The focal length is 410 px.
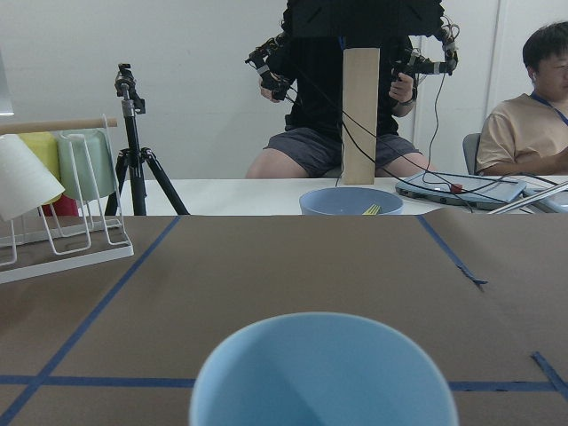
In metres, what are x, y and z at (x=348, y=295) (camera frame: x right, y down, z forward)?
(0.067, 0.085, 0.436)

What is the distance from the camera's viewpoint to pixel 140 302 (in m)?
0.43

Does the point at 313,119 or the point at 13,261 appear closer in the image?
the point at 13,261

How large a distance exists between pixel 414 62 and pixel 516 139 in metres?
0.54

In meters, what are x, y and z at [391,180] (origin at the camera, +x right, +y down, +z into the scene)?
(0.333, -0.108, 1.283)

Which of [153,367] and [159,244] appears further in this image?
[159,244]

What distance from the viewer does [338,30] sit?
3.718ft

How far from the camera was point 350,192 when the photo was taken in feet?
2.81

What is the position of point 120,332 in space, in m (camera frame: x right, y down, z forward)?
(-0.152, 0.109, 0.383)

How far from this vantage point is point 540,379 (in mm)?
313

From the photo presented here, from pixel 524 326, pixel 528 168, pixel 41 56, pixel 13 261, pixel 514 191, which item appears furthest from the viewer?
pixel 41 56

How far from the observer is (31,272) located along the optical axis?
0.49 metres

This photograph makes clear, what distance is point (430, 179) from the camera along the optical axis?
3.856 feet

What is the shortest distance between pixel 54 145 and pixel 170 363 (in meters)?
0.34

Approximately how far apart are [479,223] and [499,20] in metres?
2.17

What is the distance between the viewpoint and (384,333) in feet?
0.62

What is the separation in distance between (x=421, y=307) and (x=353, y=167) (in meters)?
0.87

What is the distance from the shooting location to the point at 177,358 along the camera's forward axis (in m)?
0.35

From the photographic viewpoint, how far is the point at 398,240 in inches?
22.61

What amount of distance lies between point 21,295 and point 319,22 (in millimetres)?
993

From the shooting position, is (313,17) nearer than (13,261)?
No

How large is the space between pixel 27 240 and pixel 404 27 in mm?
1041

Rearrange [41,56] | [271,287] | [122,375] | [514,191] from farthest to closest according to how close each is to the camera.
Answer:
[41,56] > [514,191] > [271,287] > [122,375]
